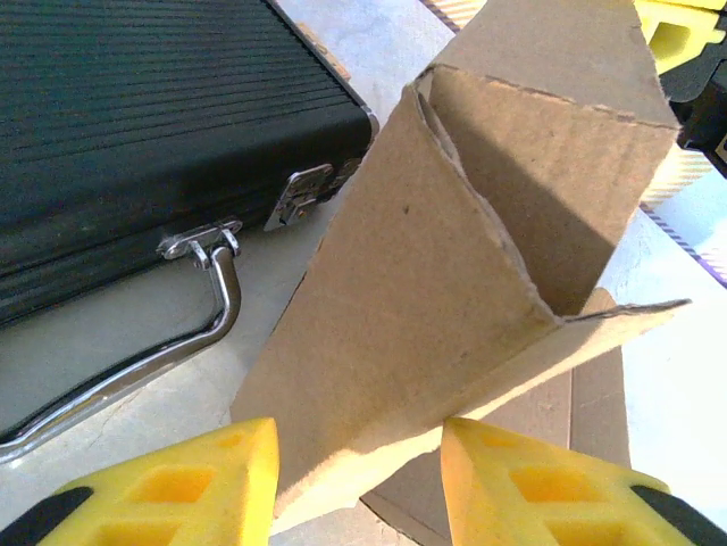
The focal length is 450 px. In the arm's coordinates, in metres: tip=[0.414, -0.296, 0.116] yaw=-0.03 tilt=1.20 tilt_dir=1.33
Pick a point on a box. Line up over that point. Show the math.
Box: pixel (477, 228)
Going straight down, the gripper lands at: (360, 443)
Error right in the picture: about -0.007 m (measured parallel to the ground, though from here the point appears right of the landing spot)
Error up in the picture: about 0.015 m
Picture right, in the arm's axes = (cos(yaw), sin(yaw)) = (cos(-0.03), sin(-0.03)) = (1.000, -0.030)
Picture up, in the arm's axes = (-sin(yaw), cos(yaw)) = (0.030, 1.000)
Move = error right * picture right + error up * picture up = -0.007 * (1.000, -0.030) + 0.015 * (0.030, 1.000) = (-0.007, 0.015) m
Target = tip + move = (0.414, -0.296) + (-0.007, 0.015) = (0.407, -0.281) m
Length of the move = sqrt((-0.007)^2 + 0.015^2) = 0.017 m
Already lined up (within 0.02 m)? 0.017 < 0.02, so yes
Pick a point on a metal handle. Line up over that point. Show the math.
Metal handle: pixel (227, 298)
Going straight down, the gripper lands at: (360, 443)
Error right in the picture: about -0.022 m
Error up in the picture: about 0.076 m
Picture right, in the arm's axes = (cos(yaw), sin(yaw)) = (cos(-0.03), sin(-0.03)) = (1.000, -0.030)
Picture up, in the arm's axes = (-sin(yaw), cos(yaw)) = (0.030, 1.000)
Move = error right * picture right + error up * picture up = -0.022 * (1.000, -0.030) + 0.076 * (0.030, 1.000) = (-0.020, 0.077) m
Target = tip + move = (0.414, -0.296) + (-0.020, 0.077) = (0.394, -0.219) m
Length of the move = sqrt((-0.020)^2 + 0.077^2) = 0.080 m
Already lined up (within 0.02 m)? 0.080 >= 0.02, so no
